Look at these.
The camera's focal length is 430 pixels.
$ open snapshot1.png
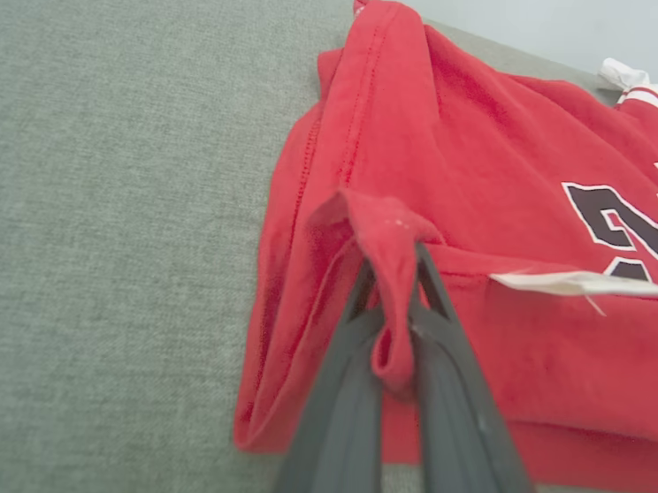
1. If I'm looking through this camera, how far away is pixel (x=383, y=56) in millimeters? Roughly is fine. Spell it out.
one hundred ninety-nine millimetres
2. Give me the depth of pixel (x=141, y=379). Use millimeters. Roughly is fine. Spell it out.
one hundred twenty-four millimetres
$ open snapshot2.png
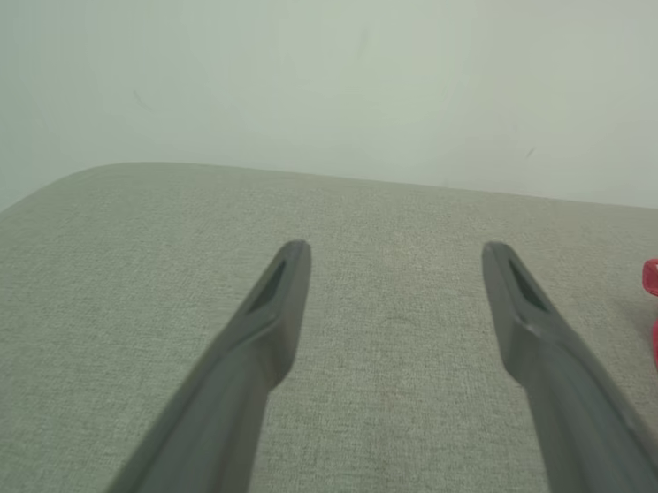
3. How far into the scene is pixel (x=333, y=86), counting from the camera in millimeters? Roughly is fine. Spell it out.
six hundred three millimetres
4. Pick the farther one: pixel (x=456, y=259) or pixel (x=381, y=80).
pixel (x=381, y=80)
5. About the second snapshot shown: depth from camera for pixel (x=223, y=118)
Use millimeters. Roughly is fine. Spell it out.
six hundred forty-four millimetres
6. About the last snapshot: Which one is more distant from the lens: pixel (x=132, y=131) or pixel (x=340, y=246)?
pixel (x=132, y=131)
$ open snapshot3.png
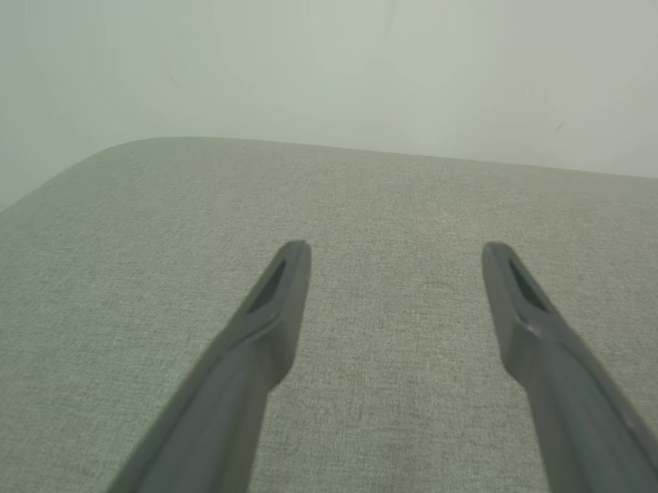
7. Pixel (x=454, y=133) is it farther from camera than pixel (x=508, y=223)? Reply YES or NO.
YES
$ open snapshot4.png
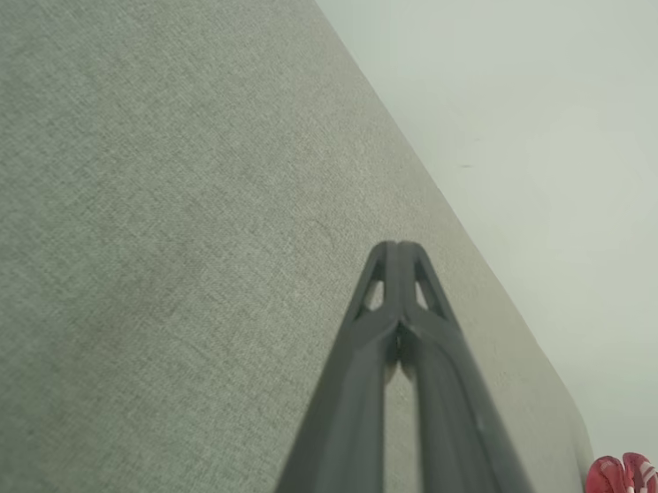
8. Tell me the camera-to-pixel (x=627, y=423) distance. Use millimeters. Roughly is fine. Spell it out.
nine hundred nine millimetres
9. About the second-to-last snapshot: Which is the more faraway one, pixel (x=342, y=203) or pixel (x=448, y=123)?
pixel (x=448, y=123)
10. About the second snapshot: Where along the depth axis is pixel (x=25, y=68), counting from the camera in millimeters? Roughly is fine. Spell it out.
six hundred thirty-nine millimetres
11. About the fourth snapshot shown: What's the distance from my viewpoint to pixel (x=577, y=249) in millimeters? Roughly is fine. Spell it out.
six hundred seventy-five millimetres
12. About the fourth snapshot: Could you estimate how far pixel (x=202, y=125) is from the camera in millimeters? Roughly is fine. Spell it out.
two hundred twenty-two millimetres
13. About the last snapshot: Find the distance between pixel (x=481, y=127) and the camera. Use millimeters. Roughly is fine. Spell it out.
five hundred ninety-three millimetres
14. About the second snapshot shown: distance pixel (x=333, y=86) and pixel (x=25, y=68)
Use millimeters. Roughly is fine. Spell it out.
four hundred thirty-eight millimetres
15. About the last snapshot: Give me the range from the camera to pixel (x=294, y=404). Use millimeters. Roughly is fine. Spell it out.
two hundred four millimetres
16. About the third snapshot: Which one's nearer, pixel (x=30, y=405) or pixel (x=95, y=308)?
pixel (x=30, y=405)
